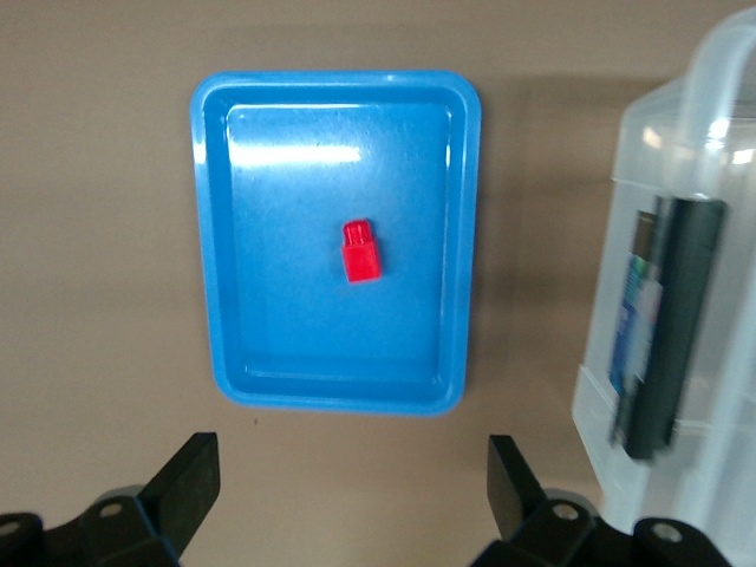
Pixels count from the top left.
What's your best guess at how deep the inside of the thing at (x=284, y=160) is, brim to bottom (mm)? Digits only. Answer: 28
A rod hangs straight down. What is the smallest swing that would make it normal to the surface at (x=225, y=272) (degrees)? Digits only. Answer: 65
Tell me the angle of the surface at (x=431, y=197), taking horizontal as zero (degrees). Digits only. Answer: 0
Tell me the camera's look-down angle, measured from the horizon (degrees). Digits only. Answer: 75
